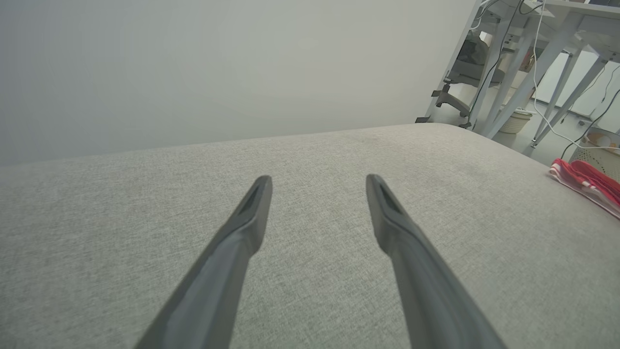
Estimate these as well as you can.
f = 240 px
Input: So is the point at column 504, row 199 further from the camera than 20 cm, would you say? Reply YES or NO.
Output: YES
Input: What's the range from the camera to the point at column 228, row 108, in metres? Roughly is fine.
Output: 0.45 m
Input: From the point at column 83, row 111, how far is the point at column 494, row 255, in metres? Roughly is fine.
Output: 0.55 m
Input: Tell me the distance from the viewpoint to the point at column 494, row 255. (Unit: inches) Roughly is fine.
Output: 7 in
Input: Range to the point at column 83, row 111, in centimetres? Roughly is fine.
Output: 35 cm
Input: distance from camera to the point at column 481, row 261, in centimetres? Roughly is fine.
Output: 18 cm
